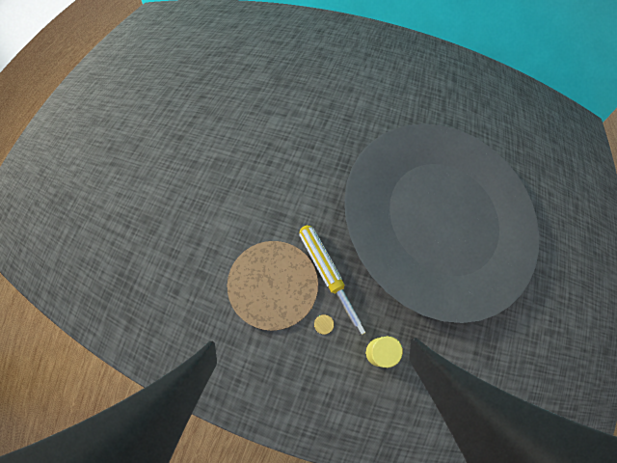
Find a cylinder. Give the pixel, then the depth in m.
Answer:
(384,352), 0.266 m

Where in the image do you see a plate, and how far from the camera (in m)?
(442, 223), 0.344 m

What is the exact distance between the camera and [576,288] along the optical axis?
31.1 cm

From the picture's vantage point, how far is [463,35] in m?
0.47

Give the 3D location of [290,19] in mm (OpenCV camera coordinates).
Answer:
(-35, -417, 514)

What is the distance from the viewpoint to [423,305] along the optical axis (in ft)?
0.97

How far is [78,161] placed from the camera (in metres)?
0.39

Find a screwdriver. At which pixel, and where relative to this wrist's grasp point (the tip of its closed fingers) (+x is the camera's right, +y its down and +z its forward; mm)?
(329, 273), offset (18, -18, 165)

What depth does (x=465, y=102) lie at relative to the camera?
16.85 inches

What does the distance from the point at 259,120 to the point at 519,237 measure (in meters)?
0.38

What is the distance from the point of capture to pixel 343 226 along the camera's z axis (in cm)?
34.7

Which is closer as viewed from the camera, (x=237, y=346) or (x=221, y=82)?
(x=237, y=346)

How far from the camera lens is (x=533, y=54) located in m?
0.43

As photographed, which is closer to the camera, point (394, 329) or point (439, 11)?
point (394, 329)

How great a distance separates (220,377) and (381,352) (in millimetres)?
163

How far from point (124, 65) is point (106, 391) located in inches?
50.25

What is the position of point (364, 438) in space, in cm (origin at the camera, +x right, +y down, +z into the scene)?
(5.7, 20.7, 26.1)

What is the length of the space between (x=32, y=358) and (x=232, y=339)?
1.63 m

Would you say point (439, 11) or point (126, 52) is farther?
point (126, 52)

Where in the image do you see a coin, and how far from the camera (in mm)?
(324, 324), 305 mm

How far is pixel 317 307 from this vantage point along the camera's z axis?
0.31 m

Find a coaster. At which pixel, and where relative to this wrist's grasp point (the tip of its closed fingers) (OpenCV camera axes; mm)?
(272, 285), offset (-40, -4, 173)
